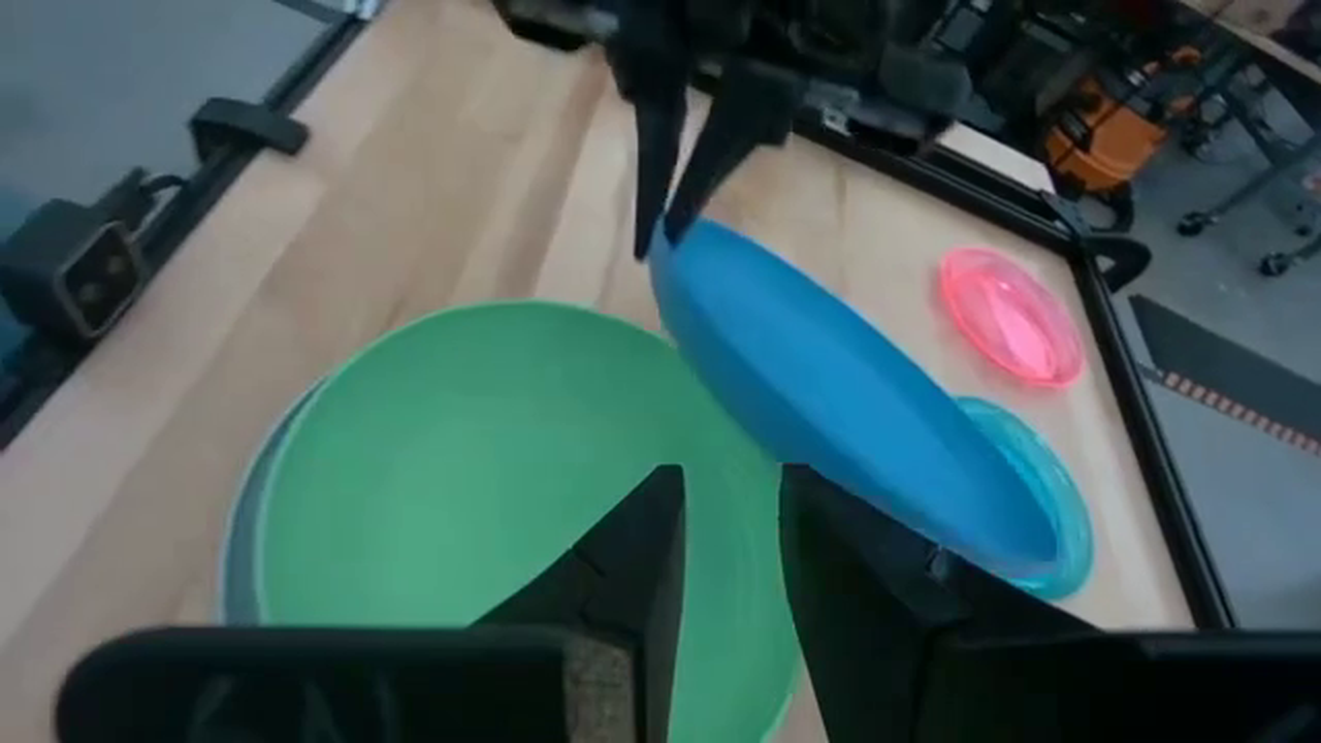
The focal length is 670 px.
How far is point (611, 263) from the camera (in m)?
0.472
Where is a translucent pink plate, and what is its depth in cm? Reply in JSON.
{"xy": [1012, 316], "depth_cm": 62.8}
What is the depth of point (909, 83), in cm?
23.4
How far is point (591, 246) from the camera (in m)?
0.474
